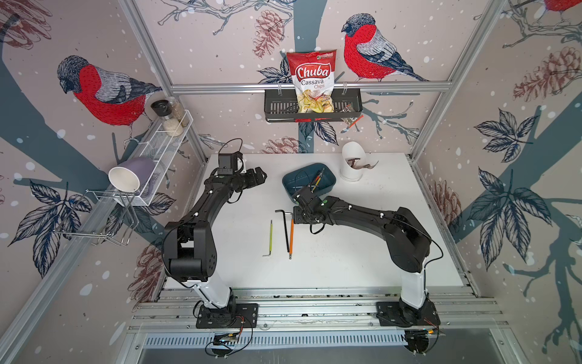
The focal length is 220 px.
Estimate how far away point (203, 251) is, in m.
0.468
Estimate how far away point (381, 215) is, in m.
0.540
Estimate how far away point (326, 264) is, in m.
0.871
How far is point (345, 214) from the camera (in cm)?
60.8
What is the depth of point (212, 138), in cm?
119.6
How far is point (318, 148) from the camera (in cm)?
125.2
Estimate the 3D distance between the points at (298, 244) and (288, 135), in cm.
58.1
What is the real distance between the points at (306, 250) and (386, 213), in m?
0.455
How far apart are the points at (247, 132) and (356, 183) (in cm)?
61.9
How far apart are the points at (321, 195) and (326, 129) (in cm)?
36.1
